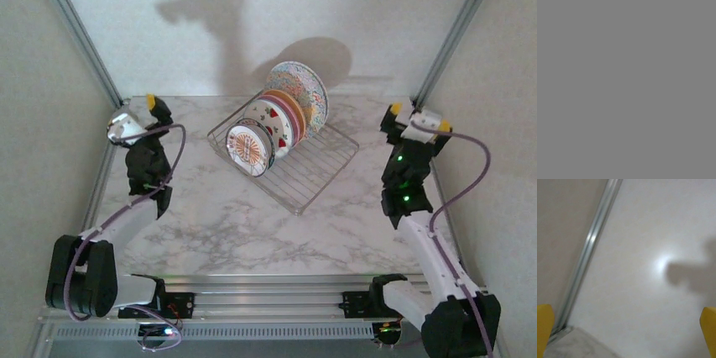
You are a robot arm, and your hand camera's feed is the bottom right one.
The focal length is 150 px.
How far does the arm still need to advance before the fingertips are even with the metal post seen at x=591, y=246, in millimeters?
413 millimeters

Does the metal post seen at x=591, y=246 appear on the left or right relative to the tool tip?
left

